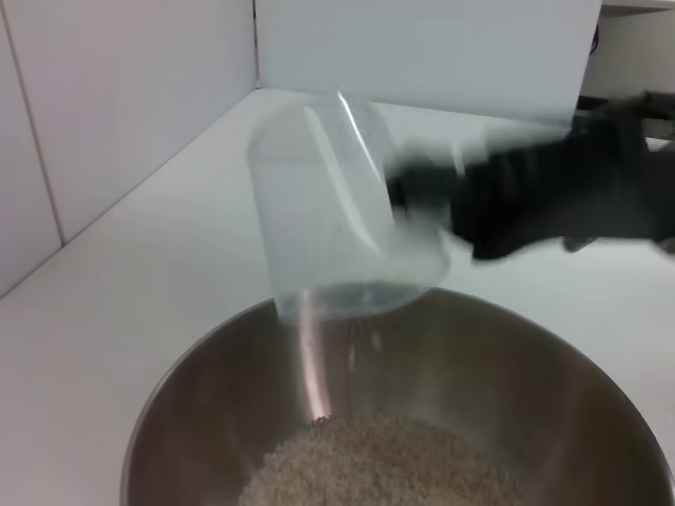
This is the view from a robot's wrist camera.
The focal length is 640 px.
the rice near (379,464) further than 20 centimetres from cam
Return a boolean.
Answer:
true
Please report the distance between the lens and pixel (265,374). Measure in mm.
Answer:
Estimated at 363 millimetres.
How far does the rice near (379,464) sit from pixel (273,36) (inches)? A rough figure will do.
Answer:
Straight line: 24 inches.
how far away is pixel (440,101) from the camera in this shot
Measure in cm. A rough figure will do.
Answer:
It's roughly 78 centimetres from the lens.
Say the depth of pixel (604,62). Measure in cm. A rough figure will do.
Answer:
The depth is 149 centimetres.
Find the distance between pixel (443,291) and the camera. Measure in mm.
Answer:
About 371 millimetres from the camera.
